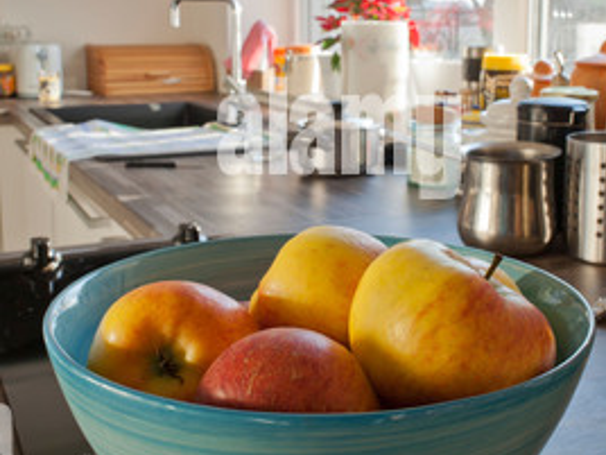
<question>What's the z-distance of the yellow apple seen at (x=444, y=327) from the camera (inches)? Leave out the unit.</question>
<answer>26.7</answer>
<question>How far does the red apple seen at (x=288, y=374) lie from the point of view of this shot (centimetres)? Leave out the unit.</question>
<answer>66.4</answer>
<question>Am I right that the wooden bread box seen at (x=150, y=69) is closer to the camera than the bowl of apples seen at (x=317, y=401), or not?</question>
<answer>Nope.</answer>
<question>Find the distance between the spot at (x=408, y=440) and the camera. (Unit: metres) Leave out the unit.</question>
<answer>0.627</answer>
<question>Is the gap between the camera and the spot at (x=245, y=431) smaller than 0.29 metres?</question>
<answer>Nope.</answer>
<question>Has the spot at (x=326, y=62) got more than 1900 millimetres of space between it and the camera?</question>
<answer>Yep.</answer>
